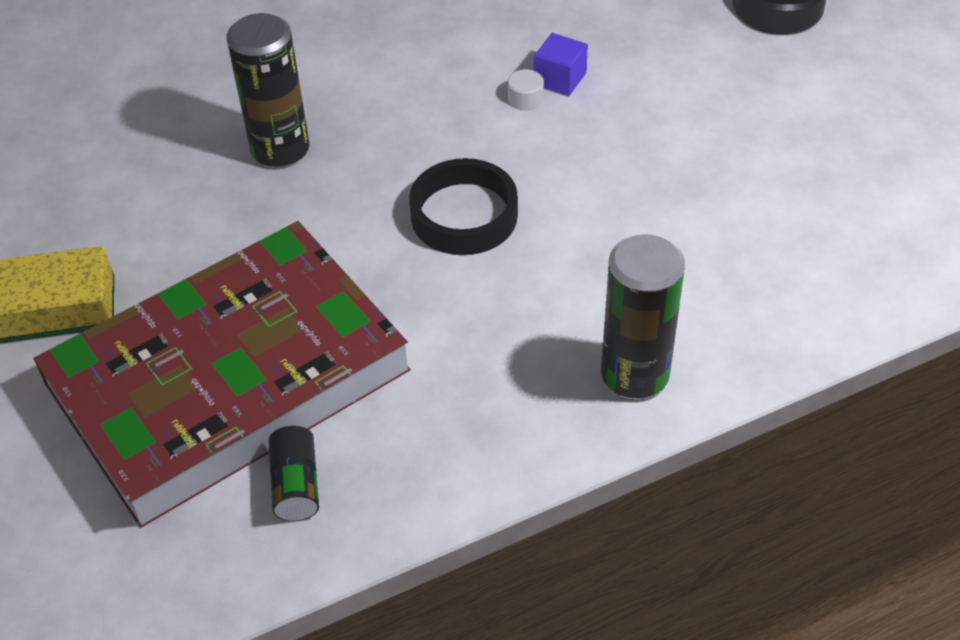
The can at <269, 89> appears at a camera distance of 113cm.
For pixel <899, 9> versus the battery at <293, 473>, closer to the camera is the battery at <293, 473>.
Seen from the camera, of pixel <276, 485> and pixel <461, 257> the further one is pixel <461, 257>.
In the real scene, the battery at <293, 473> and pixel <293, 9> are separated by 57cm, point to point.
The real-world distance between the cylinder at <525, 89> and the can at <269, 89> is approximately 24cm.
